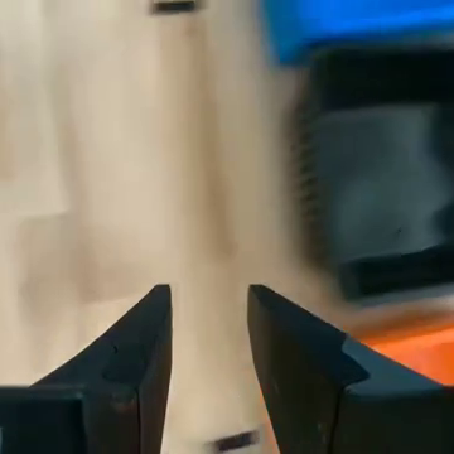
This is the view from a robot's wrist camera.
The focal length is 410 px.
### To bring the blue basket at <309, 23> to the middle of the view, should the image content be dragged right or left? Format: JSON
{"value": "left"}

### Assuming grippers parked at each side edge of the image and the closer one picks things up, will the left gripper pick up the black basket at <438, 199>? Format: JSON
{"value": "no"}

